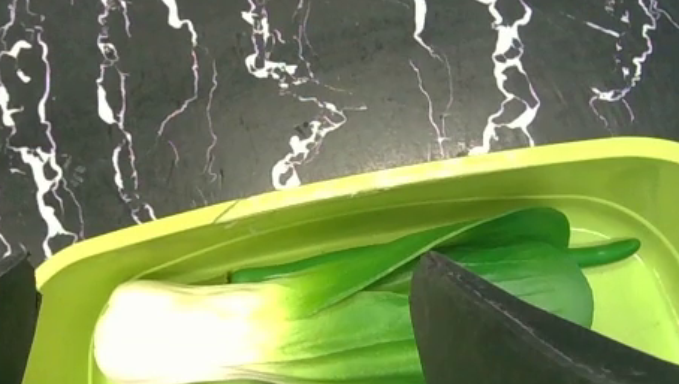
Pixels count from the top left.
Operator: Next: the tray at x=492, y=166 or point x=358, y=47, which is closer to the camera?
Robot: The tray at x=492, y=166
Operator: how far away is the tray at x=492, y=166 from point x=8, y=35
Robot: About 322 millimeters
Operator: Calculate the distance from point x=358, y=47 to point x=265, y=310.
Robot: About 165 millimeters
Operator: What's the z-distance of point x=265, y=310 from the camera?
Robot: About 310 millimeters
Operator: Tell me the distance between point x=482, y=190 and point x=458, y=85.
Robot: About 93 millimeters
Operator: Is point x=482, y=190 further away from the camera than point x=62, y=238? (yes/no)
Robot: No
